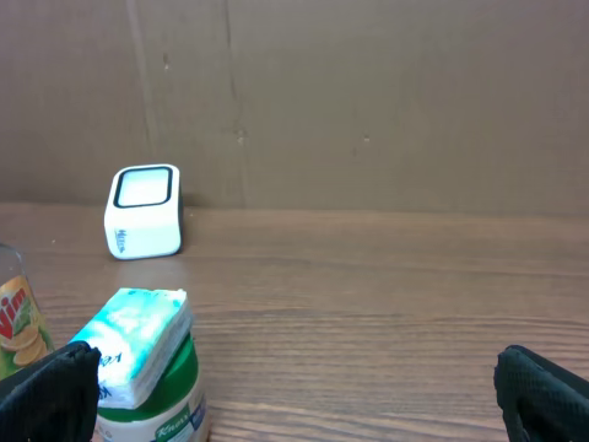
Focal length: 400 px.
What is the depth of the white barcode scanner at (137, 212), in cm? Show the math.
Physical size ≈ 9.3 cm
Edge pixels: (106, 212), (182, 212)
Size in pixels = 182 - 106 = 76 px
Distance from the camera = focal length × physical size / size in pixels = 400 × 9.3 / 76 = 48.9 cm
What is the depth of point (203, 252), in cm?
52.3
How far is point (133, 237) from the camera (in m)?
0.495
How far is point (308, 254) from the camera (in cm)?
51.0
